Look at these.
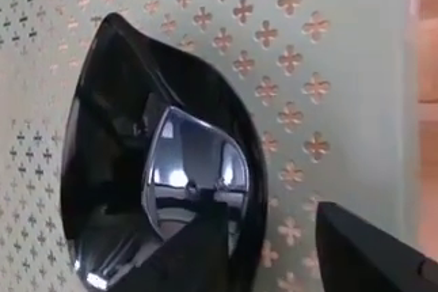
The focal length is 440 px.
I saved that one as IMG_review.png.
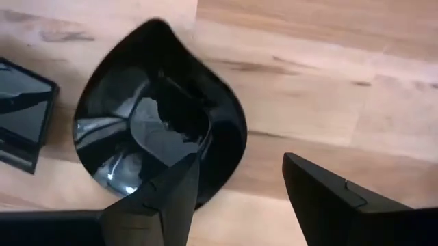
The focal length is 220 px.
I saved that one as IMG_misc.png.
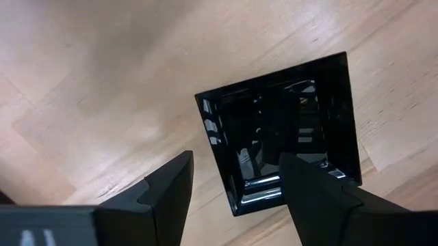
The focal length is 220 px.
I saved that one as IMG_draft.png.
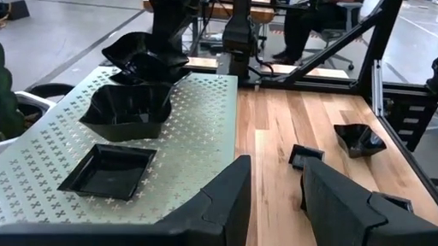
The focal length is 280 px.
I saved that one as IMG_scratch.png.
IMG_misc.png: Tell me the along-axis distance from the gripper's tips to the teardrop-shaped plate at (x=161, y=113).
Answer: 1.5cm
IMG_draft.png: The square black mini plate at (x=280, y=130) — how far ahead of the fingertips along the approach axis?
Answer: 0.6cm
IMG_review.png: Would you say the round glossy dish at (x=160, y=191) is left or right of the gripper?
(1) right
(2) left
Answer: 2
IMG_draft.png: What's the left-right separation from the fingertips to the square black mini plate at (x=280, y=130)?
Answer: Right 2.0cm
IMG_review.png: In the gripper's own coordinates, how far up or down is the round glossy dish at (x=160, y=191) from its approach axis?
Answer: Up 0.5cm
